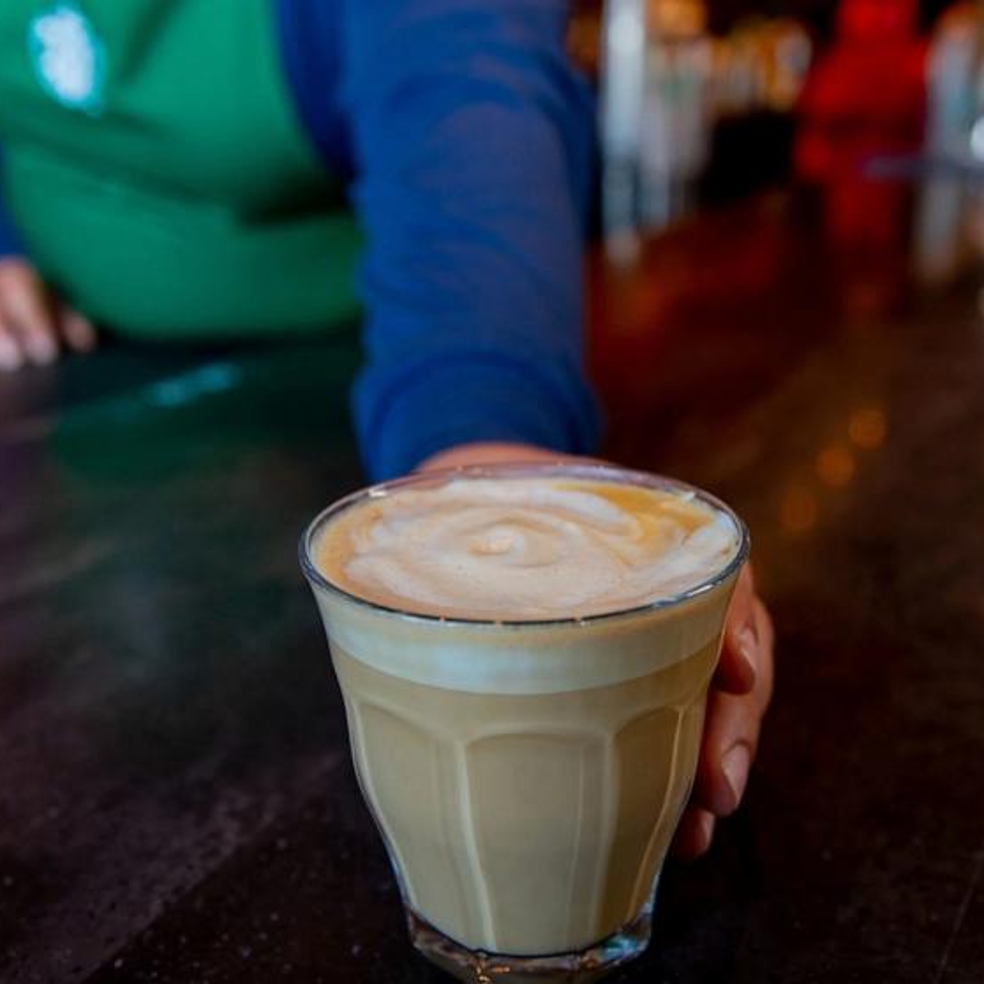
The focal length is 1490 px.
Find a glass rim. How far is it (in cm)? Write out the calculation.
Location: (526, 471)
Opposite edges: (300, 545), (748, 538)
Size in pixels = sqrt((748 - 300)^2 + (545 - 538)^2) = 448 px
True size ≈ 9.1 cm
Distance = focal length * true size / size in pixels = 1490 * 9.1 / 448 = 30.3 cm
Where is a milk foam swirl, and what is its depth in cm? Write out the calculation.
Location: (524, 547)
Opposite edges: (316, 551), (736, 544)
Size in pixels = sqrt((736 - 316)^2 + (551 - 544)^2) = 420 px
True size ≈ 8.0 cm
Distance = focal length * true size / size in pixels = 1490 * 8.0 / 420 = 28.4 cm
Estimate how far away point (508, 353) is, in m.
0.438
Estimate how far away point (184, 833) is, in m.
0.321
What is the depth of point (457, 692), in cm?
26.0
